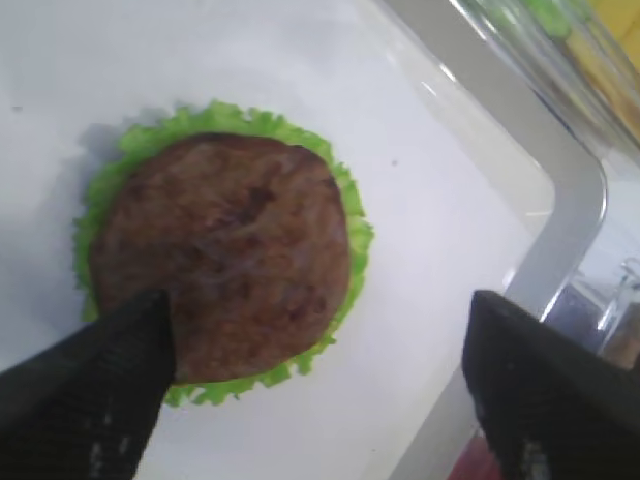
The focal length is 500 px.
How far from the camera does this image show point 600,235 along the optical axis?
0.981 ft

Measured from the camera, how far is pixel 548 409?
8.4 centimetres

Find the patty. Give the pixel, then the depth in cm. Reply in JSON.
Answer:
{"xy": [222, 264], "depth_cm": 16.2}

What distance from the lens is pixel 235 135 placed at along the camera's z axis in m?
0.175

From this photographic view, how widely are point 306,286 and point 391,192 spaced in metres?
0.086

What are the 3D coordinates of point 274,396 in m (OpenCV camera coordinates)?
(-0.021, 0.071, 0.232)

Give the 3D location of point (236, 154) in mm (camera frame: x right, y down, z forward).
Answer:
(-28, -28, 167)

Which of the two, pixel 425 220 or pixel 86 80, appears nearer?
pixel 86 80

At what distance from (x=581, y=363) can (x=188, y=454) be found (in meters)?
0.182

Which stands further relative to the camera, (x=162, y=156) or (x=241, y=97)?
(x=241, y=97)

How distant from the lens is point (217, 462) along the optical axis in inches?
8.90

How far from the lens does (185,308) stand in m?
0.160

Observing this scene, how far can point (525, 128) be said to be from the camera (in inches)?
10.00

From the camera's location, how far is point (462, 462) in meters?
0.252

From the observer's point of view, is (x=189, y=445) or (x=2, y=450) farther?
(x=189, y=445)

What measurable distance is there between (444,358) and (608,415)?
0.204m

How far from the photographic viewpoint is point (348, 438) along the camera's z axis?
25.0cm

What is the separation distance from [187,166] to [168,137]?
0.064 ft
